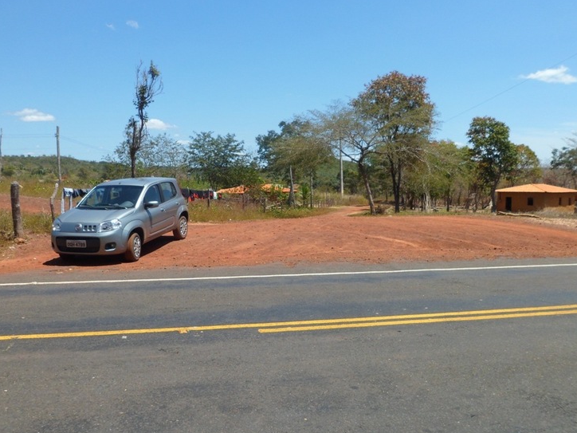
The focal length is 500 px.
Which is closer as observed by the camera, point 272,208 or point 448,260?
point 448,260

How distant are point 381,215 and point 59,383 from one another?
77.0ft

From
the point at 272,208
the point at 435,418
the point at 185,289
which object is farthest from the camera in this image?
the point at 272,208

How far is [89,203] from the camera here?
11.5 m

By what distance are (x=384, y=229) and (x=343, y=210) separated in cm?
2463

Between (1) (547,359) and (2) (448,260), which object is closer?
(1) (547,359)

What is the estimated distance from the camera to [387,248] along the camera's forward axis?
44.0 feet

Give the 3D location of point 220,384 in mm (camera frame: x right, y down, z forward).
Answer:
(-601, 1482, 4436)

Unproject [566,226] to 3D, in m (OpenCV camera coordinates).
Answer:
(11.00, 0.38, 19.77)

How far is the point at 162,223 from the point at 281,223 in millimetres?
6687

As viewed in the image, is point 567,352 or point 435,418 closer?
point 435,418

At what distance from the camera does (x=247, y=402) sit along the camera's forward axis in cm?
412

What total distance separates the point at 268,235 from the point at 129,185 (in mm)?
4434

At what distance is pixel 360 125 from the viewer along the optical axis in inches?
1189

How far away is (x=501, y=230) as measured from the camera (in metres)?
17.0

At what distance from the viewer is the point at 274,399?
418cm

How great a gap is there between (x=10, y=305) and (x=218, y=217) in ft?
47.8

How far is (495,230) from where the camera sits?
55.8 ft

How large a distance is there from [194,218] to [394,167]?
58.5 feet

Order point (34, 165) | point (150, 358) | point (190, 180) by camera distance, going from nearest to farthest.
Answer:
1. point (150, 358)
2. point (190, 180)
3. point (34, 165)

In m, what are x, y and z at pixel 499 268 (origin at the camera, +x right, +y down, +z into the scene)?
(4.36, 1.07, 10.35)

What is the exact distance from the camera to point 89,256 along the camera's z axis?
11067 mm

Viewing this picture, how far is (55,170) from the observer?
196 ft
